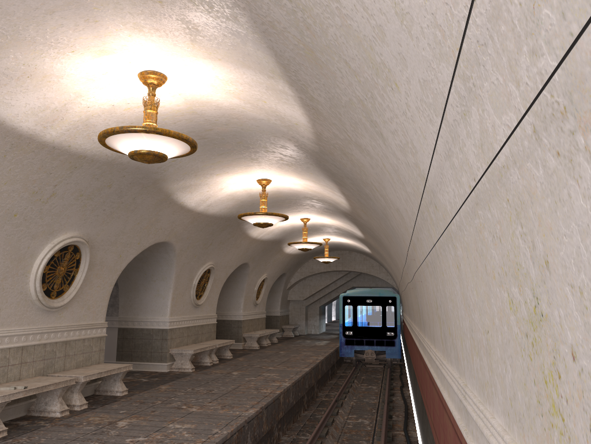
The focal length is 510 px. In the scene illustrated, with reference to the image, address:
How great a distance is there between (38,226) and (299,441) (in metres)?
6.16

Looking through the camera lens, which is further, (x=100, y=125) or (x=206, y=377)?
(x=206, y=377)

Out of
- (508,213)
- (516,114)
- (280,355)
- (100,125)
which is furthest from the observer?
(280,355)

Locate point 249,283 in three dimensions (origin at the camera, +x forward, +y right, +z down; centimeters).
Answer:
(1803, -164, 217)

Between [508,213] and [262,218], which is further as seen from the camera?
[262,218]

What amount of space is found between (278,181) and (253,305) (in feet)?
32.6

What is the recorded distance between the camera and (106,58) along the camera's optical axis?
5.05 meters

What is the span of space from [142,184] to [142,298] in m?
4.65

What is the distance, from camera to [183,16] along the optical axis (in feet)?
13.5

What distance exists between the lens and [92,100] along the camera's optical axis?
19.0ft

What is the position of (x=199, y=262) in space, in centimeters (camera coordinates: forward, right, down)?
(1300, -244, 102)

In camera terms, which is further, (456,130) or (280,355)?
(280,355)

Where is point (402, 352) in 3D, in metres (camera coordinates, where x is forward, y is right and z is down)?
(27.65, 5.78, 7.03)

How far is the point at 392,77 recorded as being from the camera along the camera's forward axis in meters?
2.10

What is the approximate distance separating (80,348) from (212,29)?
21.3ft

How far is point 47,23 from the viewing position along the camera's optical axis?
4383 millimetres

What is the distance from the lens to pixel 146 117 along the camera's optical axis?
5.35m

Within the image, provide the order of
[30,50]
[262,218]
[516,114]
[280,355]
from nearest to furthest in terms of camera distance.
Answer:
[516,114]
[30,50]
[262,218]
[280,355]

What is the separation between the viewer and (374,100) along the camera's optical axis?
2.78 meters

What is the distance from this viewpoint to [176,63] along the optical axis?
5159 millimetres

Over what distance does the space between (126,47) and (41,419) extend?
17.2 ft

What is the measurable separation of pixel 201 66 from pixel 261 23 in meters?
1.78

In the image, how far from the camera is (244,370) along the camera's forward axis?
12.3 metres
